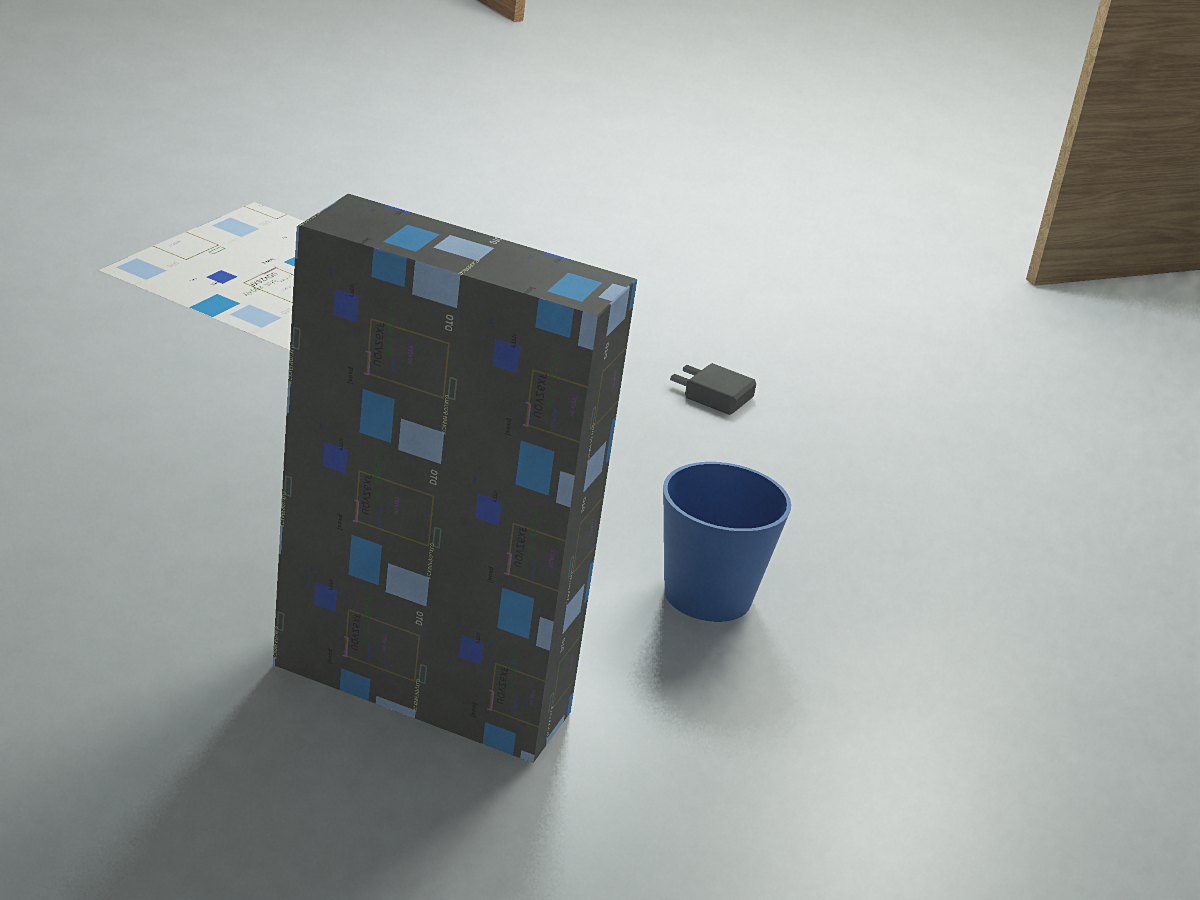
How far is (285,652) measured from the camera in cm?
119.7

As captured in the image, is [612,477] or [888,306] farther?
[888,306]

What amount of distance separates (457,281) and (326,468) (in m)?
0.160

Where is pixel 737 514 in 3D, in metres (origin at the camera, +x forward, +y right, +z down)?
(1.342, 0.097, 0.045)

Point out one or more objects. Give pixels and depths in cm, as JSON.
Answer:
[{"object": "box", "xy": [444, 468], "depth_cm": 108.7}, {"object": "cup", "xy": [713, 554], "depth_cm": 127.3}]

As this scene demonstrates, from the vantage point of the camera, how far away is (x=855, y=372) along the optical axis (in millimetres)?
1666

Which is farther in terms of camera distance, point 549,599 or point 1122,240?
point 1122,240

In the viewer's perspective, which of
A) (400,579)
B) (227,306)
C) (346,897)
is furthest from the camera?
(227,306)

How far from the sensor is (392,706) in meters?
1.182

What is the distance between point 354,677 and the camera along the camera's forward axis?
1.184m

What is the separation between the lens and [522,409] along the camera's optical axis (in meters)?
1.049

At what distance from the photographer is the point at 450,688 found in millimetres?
1157

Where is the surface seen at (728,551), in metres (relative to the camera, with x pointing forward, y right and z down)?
(1.270, 0.085, 0.067)

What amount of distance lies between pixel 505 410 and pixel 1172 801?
504mm

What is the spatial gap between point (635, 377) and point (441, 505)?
1.732 feet

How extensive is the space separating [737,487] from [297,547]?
0.334 m

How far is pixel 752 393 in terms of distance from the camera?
1591 millimetres

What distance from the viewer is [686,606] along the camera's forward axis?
131.0cm
